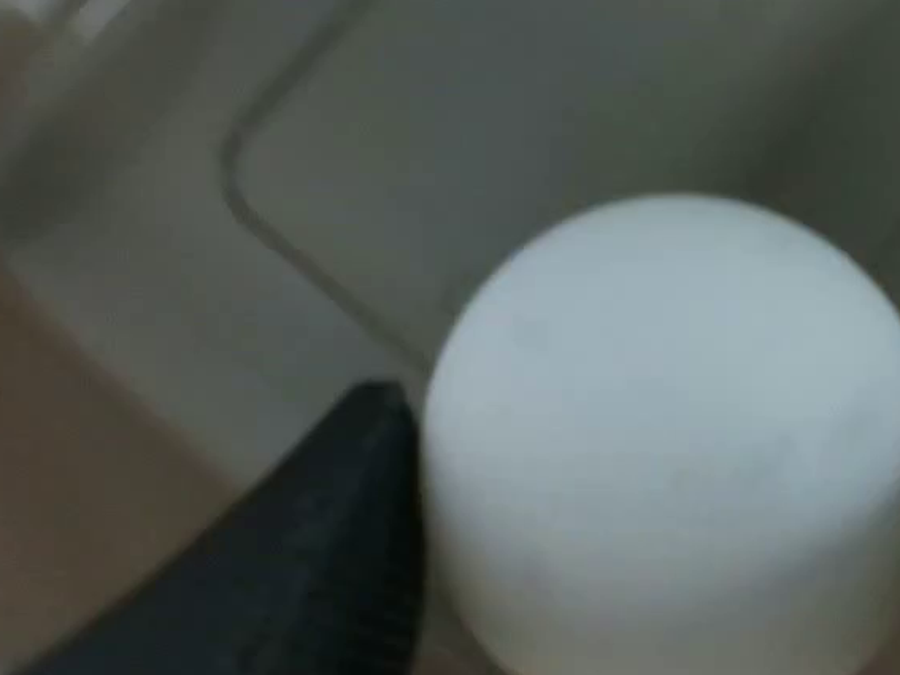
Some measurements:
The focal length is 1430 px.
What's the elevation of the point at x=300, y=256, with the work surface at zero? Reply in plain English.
It's 0.0 in up.
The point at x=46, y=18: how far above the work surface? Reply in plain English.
Its height is 1.0 in.
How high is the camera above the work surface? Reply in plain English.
It's 10.1 in up.
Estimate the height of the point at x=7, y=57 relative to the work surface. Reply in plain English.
Its height is 0.9 in.
